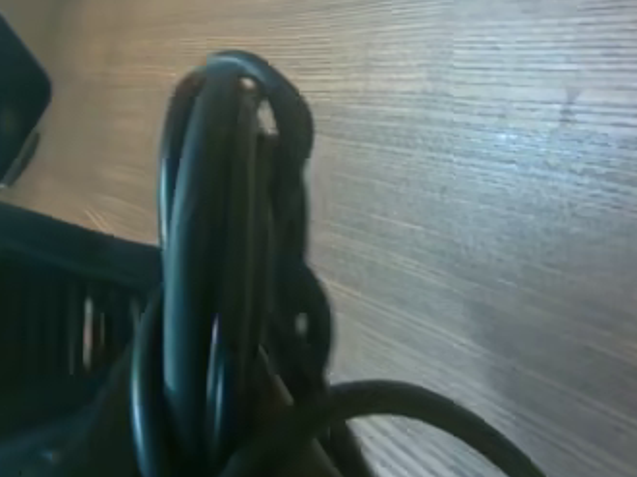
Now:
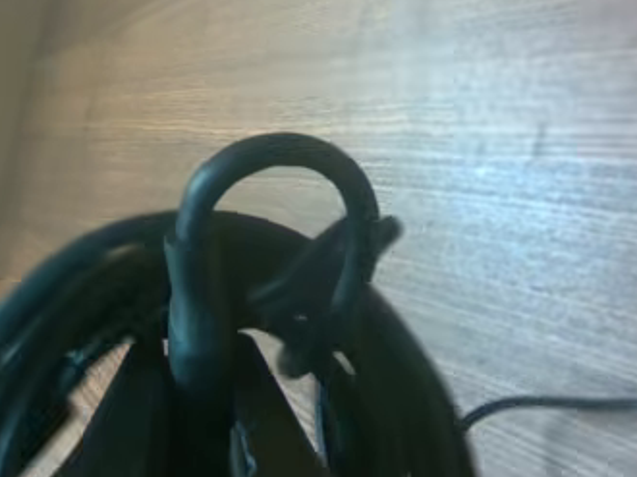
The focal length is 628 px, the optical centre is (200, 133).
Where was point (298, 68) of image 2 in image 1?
[319, 18]
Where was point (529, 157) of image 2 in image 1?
[555, 124]
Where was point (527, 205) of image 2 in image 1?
[549, 176]
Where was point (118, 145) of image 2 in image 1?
[137, 91]
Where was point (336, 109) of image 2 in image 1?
[356, 63]
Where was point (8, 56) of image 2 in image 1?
out of view
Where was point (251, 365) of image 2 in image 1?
on the gripper
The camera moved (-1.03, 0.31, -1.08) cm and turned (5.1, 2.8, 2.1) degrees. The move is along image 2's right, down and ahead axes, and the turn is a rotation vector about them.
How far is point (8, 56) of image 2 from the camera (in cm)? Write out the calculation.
In image 1: out of view, so can't triangulate
Depth ≈ 82.0 cm
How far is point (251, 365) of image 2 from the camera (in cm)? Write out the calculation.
In image 1: it moves with the camera, so can't triangulate
Depth ≈ 7.9 cm
